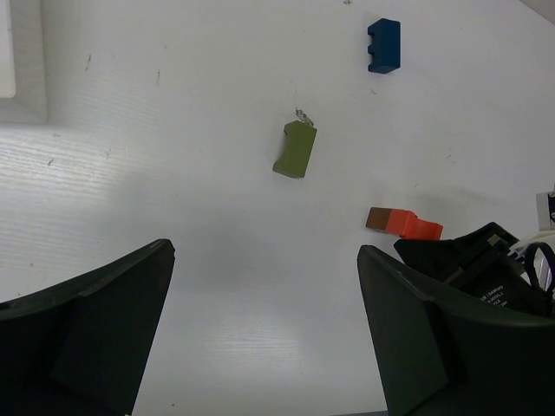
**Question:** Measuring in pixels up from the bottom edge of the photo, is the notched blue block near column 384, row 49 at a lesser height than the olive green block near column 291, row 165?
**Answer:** no

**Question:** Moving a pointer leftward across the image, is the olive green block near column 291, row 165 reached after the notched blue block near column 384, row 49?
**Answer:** yes

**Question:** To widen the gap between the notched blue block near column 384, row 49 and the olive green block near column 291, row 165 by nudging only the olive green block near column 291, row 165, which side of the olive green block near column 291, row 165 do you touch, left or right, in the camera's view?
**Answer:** right

